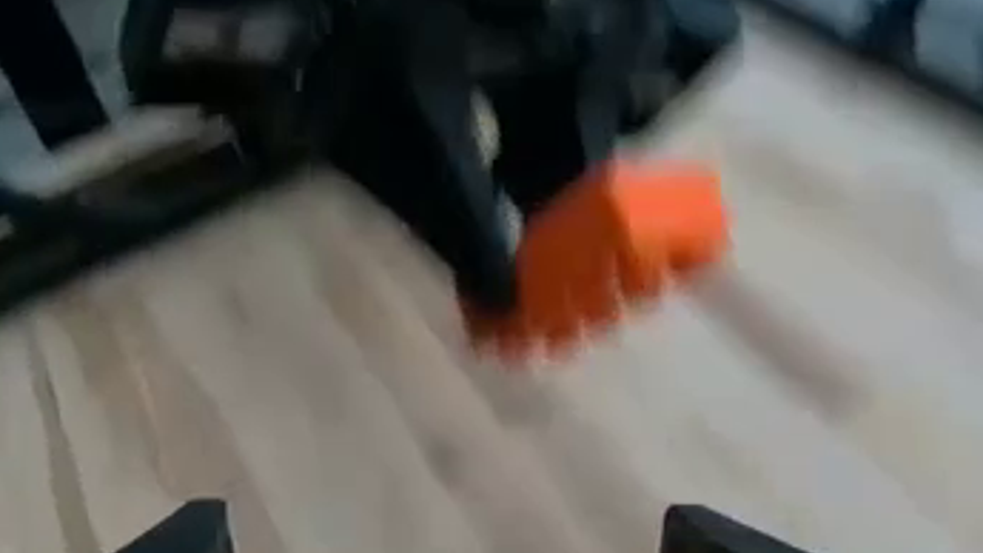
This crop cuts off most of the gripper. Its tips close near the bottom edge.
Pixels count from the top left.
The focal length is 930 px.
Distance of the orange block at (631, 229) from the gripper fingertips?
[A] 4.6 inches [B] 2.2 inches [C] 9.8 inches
[A]

